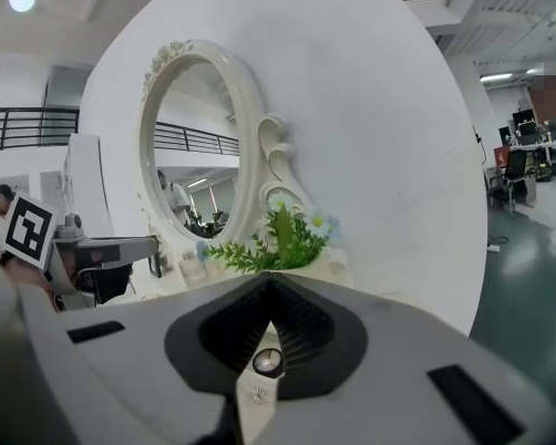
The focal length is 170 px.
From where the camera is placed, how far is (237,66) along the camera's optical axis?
10.51 inches

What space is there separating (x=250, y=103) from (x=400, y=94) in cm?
29.2

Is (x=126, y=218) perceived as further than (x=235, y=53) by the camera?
Yes

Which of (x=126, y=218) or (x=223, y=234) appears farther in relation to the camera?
(x=126, y=218)

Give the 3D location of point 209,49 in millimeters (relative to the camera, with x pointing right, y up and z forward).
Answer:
(-170, 424, 262)

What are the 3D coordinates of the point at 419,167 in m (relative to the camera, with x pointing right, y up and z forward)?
(0.258, 0.089, 0.241)

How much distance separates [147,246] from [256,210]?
0.711 ft

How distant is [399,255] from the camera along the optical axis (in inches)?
11.69

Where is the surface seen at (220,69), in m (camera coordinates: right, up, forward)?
(-0.131, 0.346, 0.272)

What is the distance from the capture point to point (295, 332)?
8.9cm

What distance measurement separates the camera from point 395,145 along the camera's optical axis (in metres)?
0.246

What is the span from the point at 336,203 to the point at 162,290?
54.3 centimetres

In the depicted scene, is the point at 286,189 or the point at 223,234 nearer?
the point at 286,189

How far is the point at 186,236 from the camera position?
0.517 m

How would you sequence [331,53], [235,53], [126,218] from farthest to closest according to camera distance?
[126,218] > [235,53] > [331,53]

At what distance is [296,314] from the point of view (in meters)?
0.088

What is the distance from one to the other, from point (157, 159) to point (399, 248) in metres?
0.795

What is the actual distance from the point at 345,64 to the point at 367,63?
0.145 feet

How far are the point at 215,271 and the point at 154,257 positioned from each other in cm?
28.5

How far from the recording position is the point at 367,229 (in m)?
0.310

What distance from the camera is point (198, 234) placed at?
51.8 cm

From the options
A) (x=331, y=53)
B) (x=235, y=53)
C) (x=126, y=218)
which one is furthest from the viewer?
(x=126, y=218)

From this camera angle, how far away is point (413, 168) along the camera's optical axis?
9.68 inches
